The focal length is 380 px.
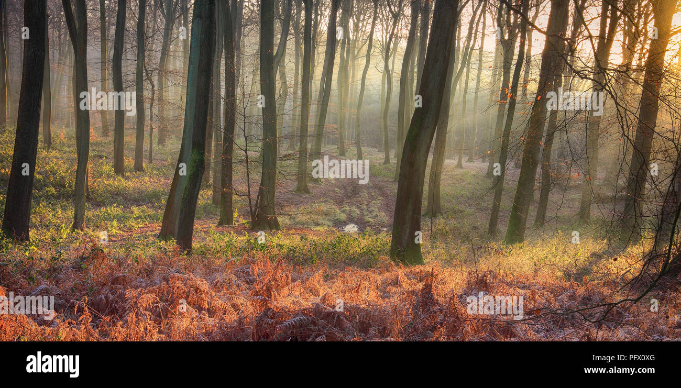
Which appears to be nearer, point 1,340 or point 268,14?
point 1,340

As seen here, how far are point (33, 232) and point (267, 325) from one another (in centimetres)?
899

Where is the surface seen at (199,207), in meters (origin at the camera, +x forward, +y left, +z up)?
(16.52, 6.20, -0.57)

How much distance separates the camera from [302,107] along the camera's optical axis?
1978cm

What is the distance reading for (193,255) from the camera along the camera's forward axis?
27.8 feet

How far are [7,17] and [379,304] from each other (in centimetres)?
3216

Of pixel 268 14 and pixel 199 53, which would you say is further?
pixel 268 14

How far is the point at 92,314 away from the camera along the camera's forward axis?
4648mm

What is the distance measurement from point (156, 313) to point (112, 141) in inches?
1051

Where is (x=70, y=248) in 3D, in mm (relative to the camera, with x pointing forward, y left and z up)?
(7496, 5380, -1096)

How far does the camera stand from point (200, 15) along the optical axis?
908cm

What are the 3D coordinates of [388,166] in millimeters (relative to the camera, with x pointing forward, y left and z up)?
(31203, -3975, 2303)

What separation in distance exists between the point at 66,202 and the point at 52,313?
1165 cm

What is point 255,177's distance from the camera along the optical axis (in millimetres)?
24484

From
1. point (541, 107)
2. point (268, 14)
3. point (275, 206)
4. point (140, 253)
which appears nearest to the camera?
point (140, 253)

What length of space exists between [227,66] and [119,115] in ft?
21.6

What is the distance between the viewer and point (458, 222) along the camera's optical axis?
56.5ft

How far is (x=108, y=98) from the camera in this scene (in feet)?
82.5

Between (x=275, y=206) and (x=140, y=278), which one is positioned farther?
(x=275, y=206)

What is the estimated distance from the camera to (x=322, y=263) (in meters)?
8.20

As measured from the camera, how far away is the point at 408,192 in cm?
905

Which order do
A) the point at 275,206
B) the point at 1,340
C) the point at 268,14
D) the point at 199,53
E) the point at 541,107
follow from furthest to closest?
the point at 275,206 > the point at 268,14 > the point at 541,107 > the point at 199,53 > the point at 1,340

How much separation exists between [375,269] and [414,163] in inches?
108
